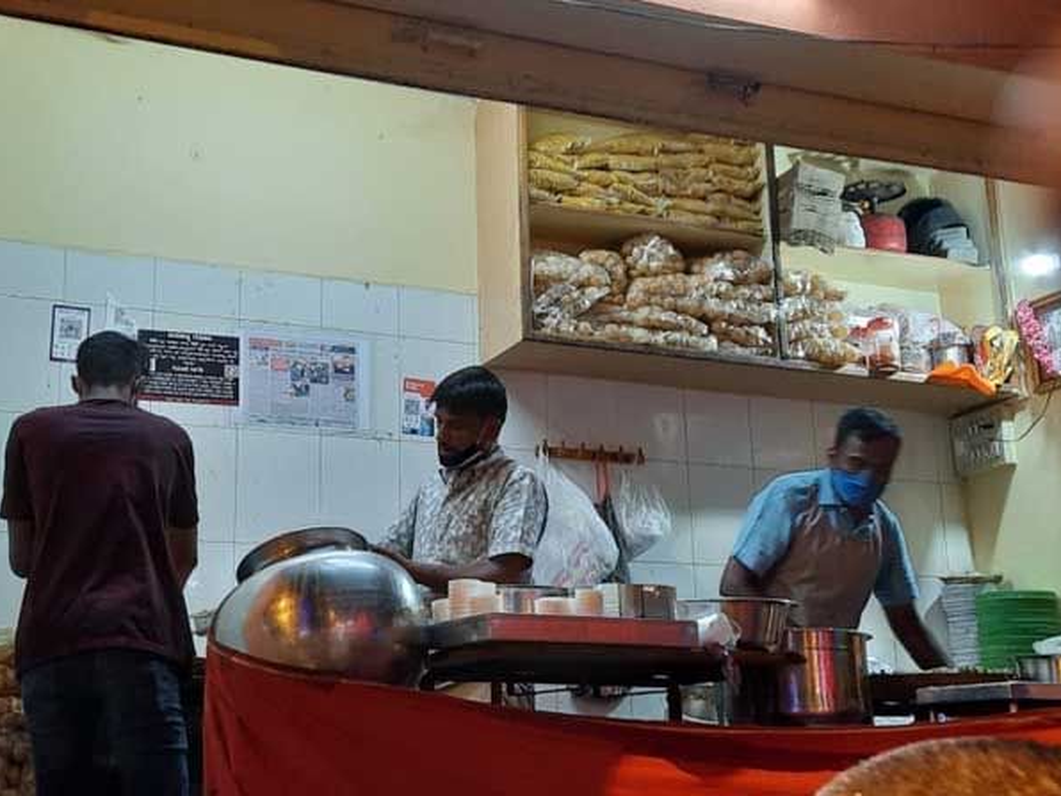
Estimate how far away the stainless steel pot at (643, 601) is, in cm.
289.5
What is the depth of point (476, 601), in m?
2.914
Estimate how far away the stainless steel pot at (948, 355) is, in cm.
538.7
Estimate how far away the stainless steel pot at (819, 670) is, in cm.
306.8
